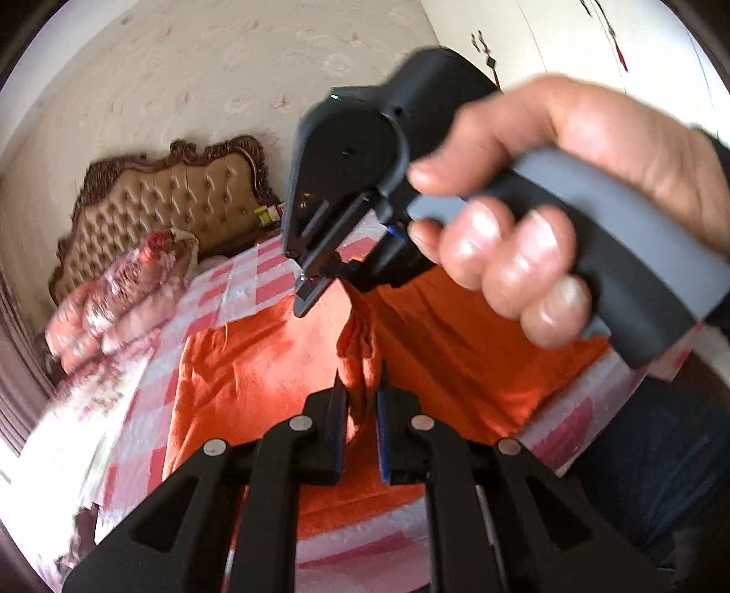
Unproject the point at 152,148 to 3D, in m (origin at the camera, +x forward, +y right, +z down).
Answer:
(1.166, -1.300, -0.931)

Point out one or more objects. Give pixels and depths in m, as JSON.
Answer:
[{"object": "orange pants", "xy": [256, 379], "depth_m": 0.193}, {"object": "headboard", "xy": [182, 196], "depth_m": 1.300}]

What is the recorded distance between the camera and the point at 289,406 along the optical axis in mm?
163

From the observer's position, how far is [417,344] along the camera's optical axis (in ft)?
0.564

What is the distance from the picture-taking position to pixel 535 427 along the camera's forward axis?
0.114m

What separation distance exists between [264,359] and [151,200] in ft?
5.617

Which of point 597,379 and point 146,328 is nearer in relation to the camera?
point 597,379

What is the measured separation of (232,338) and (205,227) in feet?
4.905

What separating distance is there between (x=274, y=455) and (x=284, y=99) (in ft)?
5.757

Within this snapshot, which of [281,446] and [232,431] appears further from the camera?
[232,431]

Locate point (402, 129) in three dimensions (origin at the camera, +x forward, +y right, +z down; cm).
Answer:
(8.5, 1.3, -6.0)

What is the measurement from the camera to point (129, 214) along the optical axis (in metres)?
1.236

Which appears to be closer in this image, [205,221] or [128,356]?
[128,356]

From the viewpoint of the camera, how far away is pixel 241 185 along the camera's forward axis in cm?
136.8

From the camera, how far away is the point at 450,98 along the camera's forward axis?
7.5 cm

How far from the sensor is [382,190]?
0.108m

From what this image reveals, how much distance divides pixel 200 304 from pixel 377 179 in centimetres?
42.5

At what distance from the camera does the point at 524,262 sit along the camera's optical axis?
0.217ft
